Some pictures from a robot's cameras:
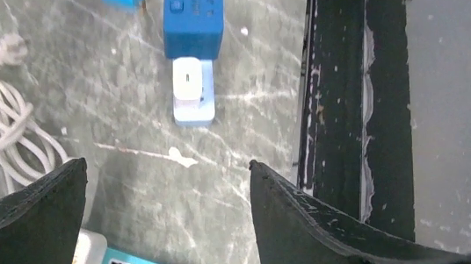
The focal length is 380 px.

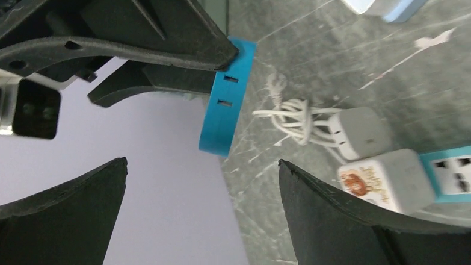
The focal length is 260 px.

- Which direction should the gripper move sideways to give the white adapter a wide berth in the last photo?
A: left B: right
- A
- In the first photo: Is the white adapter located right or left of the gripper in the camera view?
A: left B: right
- A
